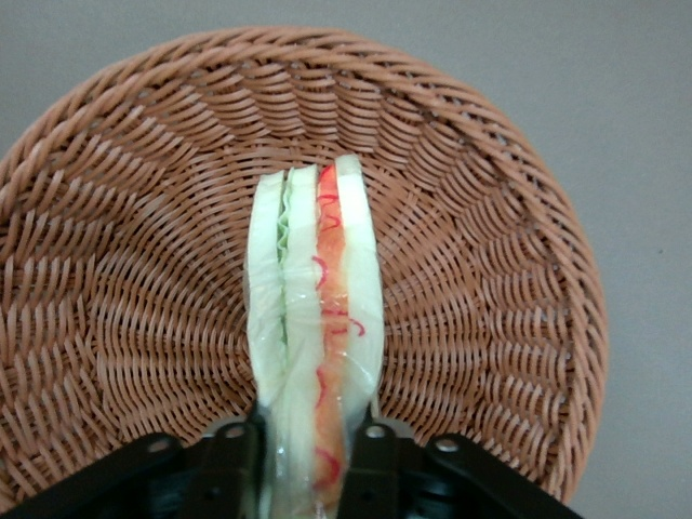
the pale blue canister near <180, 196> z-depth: not in this picture
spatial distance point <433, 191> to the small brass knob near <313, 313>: not in the image
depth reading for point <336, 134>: 21 cm
